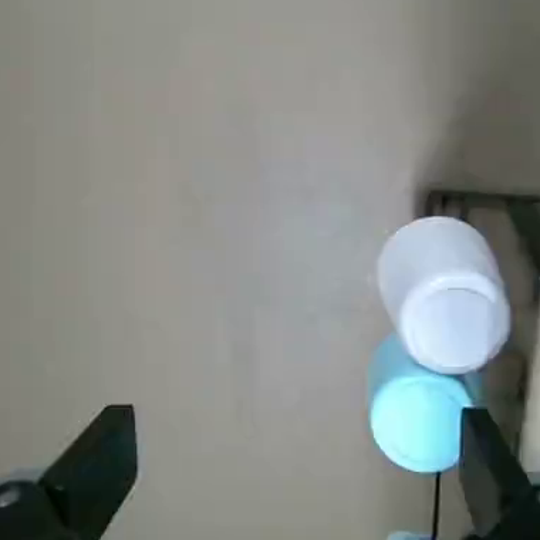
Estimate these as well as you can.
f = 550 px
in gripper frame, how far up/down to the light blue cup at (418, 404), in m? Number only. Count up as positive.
-0.056
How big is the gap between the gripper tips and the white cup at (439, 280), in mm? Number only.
128
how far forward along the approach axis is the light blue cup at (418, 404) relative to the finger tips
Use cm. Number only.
13.1
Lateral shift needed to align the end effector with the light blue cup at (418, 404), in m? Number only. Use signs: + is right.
+0.053
